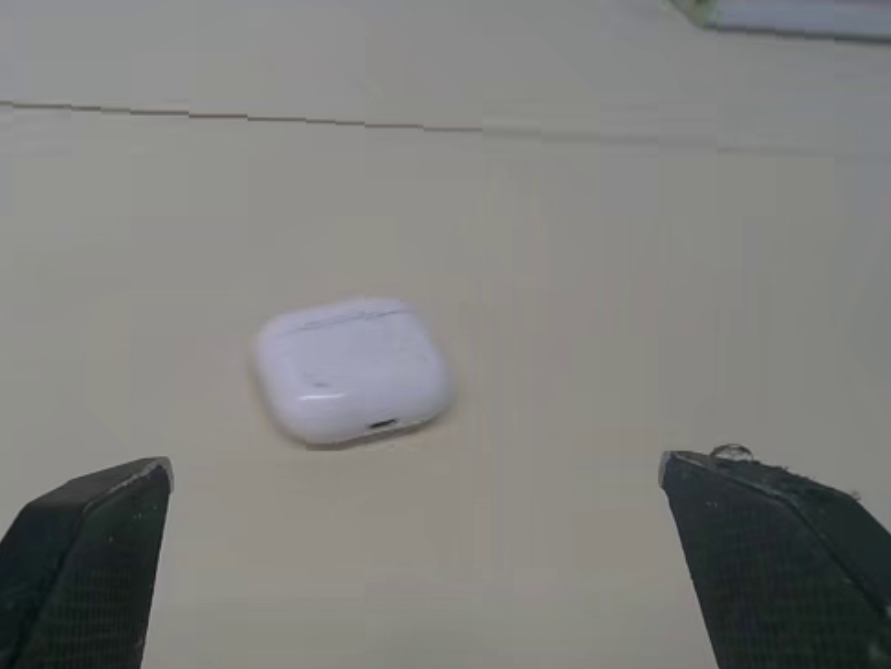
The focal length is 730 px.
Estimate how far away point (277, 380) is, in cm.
20.4
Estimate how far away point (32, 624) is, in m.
0.061
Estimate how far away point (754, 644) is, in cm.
7.9
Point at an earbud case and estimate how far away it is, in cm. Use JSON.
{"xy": [351, 371], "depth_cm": 20.8}
